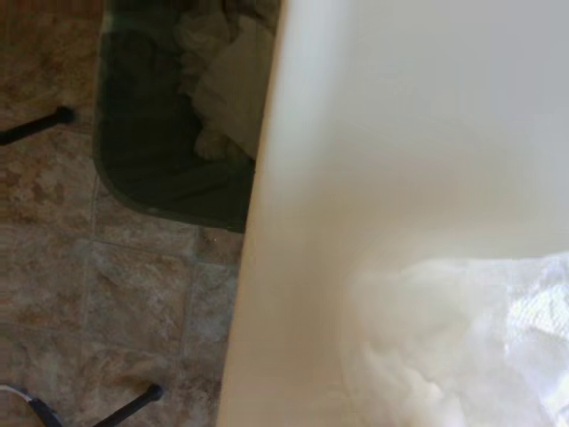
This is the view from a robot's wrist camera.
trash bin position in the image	156,134
